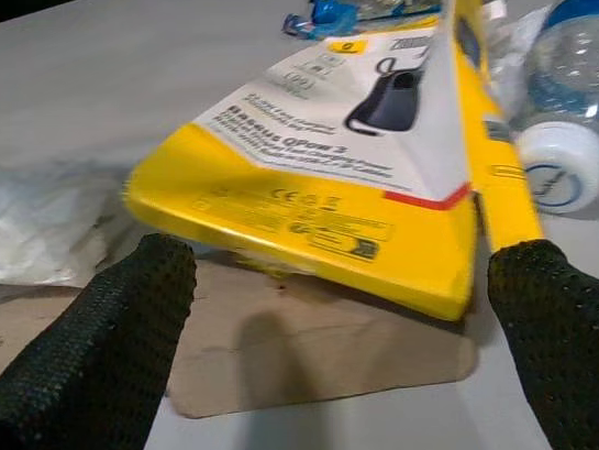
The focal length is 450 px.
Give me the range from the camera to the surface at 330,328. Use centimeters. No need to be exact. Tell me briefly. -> 13 centimeters or so.
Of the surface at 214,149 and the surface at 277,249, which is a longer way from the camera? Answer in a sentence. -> It's the surface at 214,149.
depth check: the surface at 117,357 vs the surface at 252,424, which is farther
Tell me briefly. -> The surface at 252,424, I'd say.
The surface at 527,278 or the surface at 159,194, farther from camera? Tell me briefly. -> Farther: the surface at 159,194
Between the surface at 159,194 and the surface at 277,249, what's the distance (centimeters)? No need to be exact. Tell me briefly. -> Estimated: 4 centimeters.
